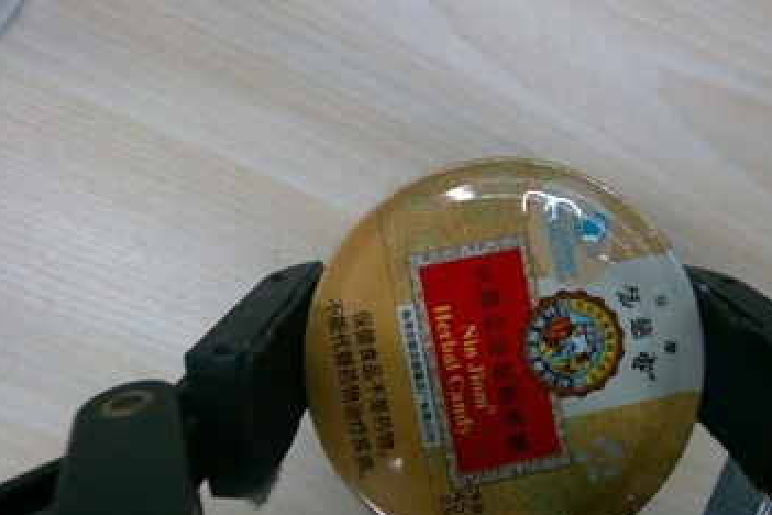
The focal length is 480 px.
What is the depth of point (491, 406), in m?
0.071
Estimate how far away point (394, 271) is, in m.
0.071
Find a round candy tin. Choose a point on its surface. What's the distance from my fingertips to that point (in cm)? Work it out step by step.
Where the fingertips would meet: at (492, 291), depth: about 11.2 cm
Round candy tin: at (504, 355), depth: about 7.1 cm
Forward = object depth - fingertip depth = 7.1 - 11.2 = -4.1 cm
Right of the fingertips: about -0.1 cm
Down from the fingertips: about 0.7 cm
Total distance = sqrt(forward^2 + right^2 + down^2) = sqrt((-4.1)^2 + (-0.1)^2 + 0.7^2) = 4.2 cm
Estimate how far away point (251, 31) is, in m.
0.119
